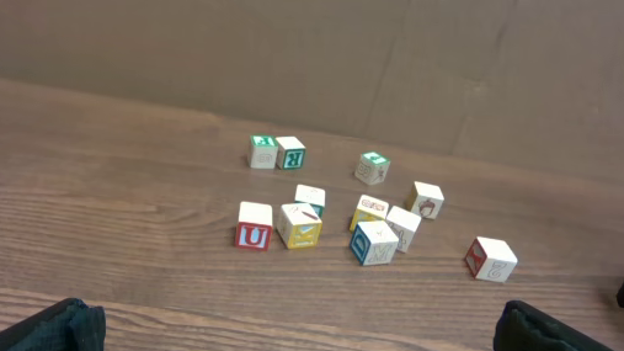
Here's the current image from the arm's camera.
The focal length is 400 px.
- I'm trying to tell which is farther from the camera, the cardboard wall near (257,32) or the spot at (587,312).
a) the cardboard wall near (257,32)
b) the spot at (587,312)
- a
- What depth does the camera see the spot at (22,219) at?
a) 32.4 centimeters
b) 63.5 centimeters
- a
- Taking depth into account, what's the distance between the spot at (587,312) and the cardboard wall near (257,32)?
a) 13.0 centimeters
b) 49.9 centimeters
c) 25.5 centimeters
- b
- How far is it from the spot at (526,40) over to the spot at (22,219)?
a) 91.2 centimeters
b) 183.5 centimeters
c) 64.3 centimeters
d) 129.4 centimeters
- c
